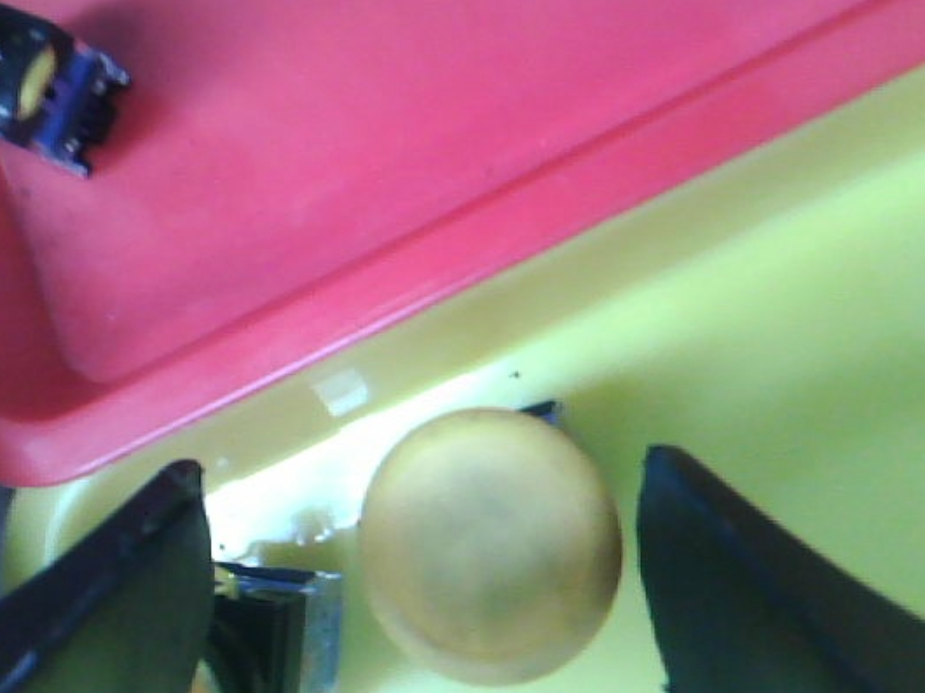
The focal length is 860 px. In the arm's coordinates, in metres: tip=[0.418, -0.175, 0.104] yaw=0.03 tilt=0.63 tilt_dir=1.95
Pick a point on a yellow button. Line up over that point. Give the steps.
Yellow button: pixel (489, 543)
Where the gripper would land: (451, 519)
Gap right in the picture ≈ 0.006 m
Gap up in the picture ≈ -0.003 m
Picture right, in the arm's axes = (cos(yaw), sin(yaw)) = (cos(0.03), sin(0.03)) = (1.000, 0.030)
Picture up, in the arm's axes = (-sin(yaw), cos(yaw)) = (-0.030, 1.000)
Move = gap right × picture right + gap up × picture up = 0.006 × (1.000, 0.030) + (-0.003) × (-0.030, 1.000) = (0.006, -0.003) m
Target = tip + move = (0.418, -0.175) + (0.006, -0.003) = (0.424, -0.178) m
Length of the move = √(0.006² + (-0.003)²) = 0.007 m
Lined up before the move (within 0.02 m)? 0.007 < 0.02, so yes
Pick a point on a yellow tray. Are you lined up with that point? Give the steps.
Yellow tray: pixel (808, 325)
Where the gripper would land: (451, 519)
Gap right in the picture ≈ 0.063 m
Gap up in the picture ≈ 0.037 m
Picture right, in the arm's axes = (cos(yaw), sin(yaw)) = (cos(0.03), sin(0.03)) = (1.000, 0.030)
Picture up, in the arm's axes = (-sin(yaw), cos(yaw)) = (-0.030, 1.000)
Move = gap right × picture right + gap up × picture up = 0.063 × (1.000, 0.030) + 0.037 × (-0.030, 1.000) = (0.062, 0.039) m
Target = tip + move = (0.418, -0.175) + (0.062, 0.039) = (0.480, -0.136) m
Length of the move = √(0.062² + 0.039²) = 0.073 m
Lined up (within 0.02 m)? 0.073 ≥ 0.02, so no
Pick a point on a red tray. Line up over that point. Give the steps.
Red tray: pixel (391, 116)
Where the gripper would land: (451, 519)
Gap right in the picture ≈ -0.027 m
Gap up in the picture ≈ 0.094 m
Picture right, in the arm's axes = (cos(yaw), sin(yaw)) = (cos(0.03), sin(0.03)) = (1.000, 0.030)
Picture up, in the arm's axes = (-sin(yaw), cos(yaw)) = (-0.030, 1.000)
Move = gap right × picture right + gap up × picture up = -0.027 × (1.000, 0.030) + 0.094 × (-0.030, 1.000) = (-0.030, 0.093) m
Target = tip + move = (0.418, -0.175) + (-0.030, 0.093) = (0.388, -0.082) m
Length of the move = √((-0.030)² + 0.093²) = 0.098 m
Lined up before the move (within 0.02 m)? 0.098 ≥ 0.02, so no
